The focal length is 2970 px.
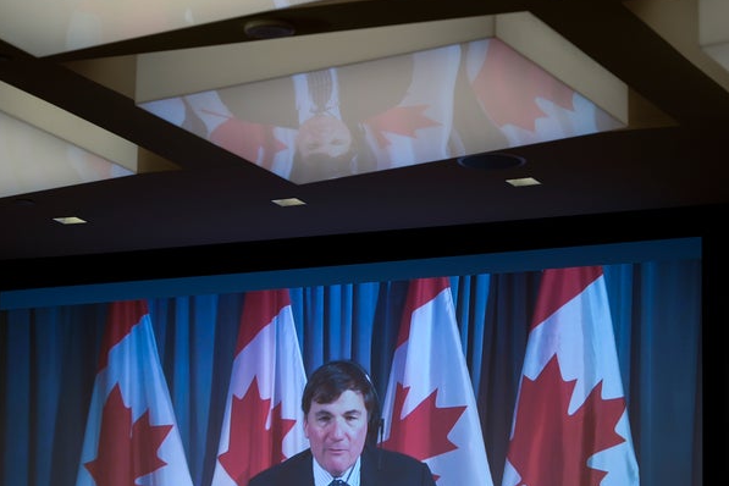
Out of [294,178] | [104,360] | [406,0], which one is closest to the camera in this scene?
[406,0]

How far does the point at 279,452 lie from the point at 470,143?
5.90 metres

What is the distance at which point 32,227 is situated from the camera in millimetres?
22447

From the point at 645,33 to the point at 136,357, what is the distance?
11.0 meters

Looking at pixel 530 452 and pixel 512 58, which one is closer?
pixel 512 58

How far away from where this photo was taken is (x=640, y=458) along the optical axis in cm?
2015

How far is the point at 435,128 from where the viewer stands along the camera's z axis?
17.3 metres

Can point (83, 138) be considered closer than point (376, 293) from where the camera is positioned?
Yes

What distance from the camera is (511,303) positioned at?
21496 mm

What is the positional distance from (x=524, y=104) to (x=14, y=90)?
3.41 m

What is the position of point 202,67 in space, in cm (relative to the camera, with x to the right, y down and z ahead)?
(-88, -95, 1618)

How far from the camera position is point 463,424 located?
21.5 metres

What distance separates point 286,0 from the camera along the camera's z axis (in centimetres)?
1272

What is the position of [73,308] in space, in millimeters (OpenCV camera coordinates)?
(-2418, 544, 24700)

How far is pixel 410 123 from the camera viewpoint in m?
17.3

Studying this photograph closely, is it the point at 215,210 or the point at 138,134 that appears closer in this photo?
the point at 138,134

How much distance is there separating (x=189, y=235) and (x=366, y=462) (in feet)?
7.69

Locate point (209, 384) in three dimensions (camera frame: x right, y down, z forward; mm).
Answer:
(-1222, 1112, 23414)

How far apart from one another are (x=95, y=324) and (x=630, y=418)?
19.1 feet

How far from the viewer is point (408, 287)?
73.2 feet

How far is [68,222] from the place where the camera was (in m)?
22.1

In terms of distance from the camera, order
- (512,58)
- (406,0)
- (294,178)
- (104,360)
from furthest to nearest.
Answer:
1. (104,360)
2. (294,178)
3. (512,58)
4. (406,0)

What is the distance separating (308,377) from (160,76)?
7004 millimetres
